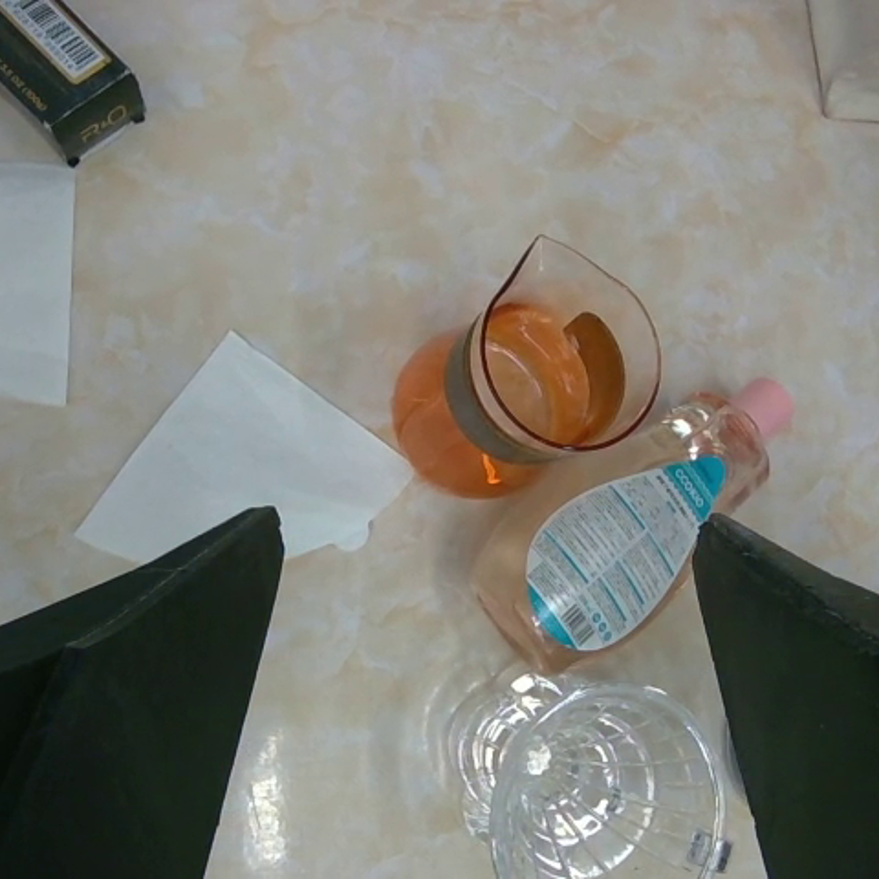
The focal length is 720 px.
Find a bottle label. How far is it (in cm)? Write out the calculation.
Location: (605, 559)
Opposite edges: (544, 628), (690, 461)
Size in pixels = √((690 − 544)² + (628 − 461)²) = 222 px
Actual size ≈ 11.1 cm
Depth = focal length × actual size ÷ size in pixels = 720 × 11.1 ÷ 222 = 36.0 cm
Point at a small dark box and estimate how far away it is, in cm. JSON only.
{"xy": [35, 46], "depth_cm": 30.4}
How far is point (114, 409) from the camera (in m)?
0.331
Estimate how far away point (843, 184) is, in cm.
48.4
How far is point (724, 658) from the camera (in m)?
0.128
